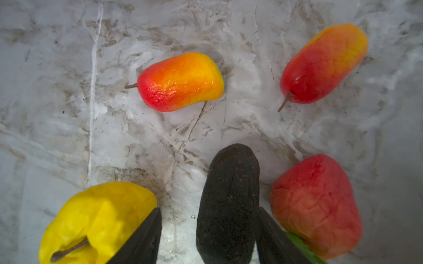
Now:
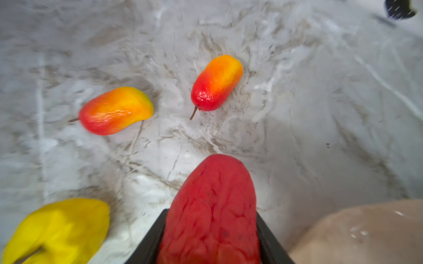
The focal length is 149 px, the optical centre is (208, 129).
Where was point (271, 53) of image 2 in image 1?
[402, 33]
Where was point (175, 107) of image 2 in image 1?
[248, 91]
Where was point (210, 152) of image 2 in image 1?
[290, 159]
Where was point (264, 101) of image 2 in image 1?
[381, 102]
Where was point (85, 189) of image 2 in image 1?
[131, 170]
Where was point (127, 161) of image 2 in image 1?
[181, 147]
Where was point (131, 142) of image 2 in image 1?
[188, 125]
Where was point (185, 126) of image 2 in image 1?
[260, 118]
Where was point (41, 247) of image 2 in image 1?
[85, 239]
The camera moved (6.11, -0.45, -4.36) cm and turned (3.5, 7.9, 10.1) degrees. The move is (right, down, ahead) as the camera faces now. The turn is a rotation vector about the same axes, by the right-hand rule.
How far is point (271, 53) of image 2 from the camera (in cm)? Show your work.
Same point in image 1: (402, 33)
Lens distortion: small, but non-square pixels can throw off triangulation
Estimated depth ~ 22.6 cm
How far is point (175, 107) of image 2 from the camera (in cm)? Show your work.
Same point in image 1: (248, 91)
Lens distortion: small
With the camera's turn undone = (248, 91) rotated by (-3.5, -7.9, -10.1) degrees = (220, 97)
Parallax in x = 220 - 175 = 45 px
Pixels from centre = 220 - 208 = 12 px
Depth = (focal length * move right - pixels from centre * move ahead) / parallax = (149 * 6.11 - 12 * (-4.36)) / 45 = (910.39 - (-52.32)) / 45 = 962.71 / 45 = 21.4 cm
